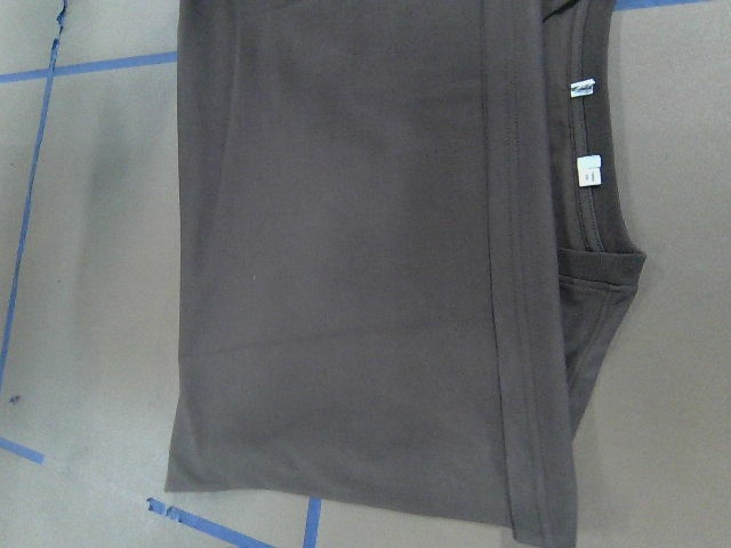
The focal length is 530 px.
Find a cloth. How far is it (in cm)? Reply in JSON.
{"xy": [407, 282], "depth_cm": 36.3}
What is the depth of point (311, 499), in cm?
38.0
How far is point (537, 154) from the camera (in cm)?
33.2
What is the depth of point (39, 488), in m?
0.51
